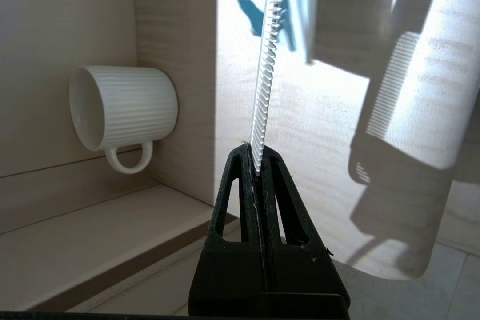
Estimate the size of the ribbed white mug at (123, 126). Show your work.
Actual size ~ 12.0 cm
Edges: (123, 66), (123, 172)
Size in pixels = 172 - 66 = 106 px
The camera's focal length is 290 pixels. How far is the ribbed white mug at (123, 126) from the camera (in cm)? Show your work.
Depth = focal length * actual size / size in pixels = 290 * 12.0 / 106 = 32.8 cm
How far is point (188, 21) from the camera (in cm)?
31.6
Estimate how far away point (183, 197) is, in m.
0.377
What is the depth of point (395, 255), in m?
0.224
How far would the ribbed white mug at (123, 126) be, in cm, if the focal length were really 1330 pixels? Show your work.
Depth = focal length * actual size / size in pixels = 1330 * 12.0 / 106 = 150.6 cm
